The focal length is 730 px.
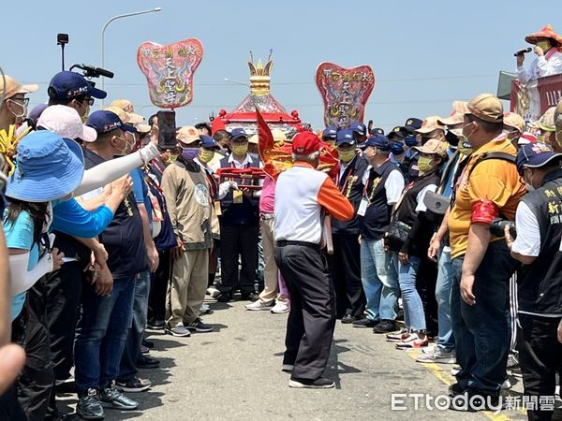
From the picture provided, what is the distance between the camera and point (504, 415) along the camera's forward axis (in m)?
5.41

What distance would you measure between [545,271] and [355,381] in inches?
93.7

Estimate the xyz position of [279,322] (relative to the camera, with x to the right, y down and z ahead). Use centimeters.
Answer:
(-2, 140, 912)

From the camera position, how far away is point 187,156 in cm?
859

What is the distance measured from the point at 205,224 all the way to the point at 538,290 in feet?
15.8

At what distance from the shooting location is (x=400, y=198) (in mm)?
8164

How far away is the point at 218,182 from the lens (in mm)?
10719

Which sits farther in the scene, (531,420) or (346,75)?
(346,75)

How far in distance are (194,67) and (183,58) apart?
0.31m

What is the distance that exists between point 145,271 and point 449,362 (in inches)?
120

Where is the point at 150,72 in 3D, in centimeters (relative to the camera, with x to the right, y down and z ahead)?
(-257, -272, 1429)

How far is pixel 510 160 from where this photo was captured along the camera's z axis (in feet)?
17.2

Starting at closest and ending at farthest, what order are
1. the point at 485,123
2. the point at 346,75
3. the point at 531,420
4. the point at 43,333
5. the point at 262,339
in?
the point at 43,333, the point at 531,420, the point at 485,123, the point at 262,339, the point at 346,75

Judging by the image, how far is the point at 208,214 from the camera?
8.73 meters

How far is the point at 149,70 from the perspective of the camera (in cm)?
1430

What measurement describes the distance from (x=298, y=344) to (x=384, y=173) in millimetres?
2687

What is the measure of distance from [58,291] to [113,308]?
0.84m

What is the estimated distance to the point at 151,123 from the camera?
9.62 meters

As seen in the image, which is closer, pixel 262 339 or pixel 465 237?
pixel 465 237

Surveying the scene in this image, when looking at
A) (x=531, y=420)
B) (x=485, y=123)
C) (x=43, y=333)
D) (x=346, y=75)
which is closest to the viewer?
(x=43, y=333)

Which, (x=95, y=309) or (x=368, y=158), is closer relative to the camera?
(x=95, y=309)

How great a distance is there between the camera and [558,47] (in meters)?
9.54

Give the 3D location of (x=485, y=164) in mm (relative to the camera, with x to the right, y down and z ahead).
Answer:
(1481, -336, 5258)
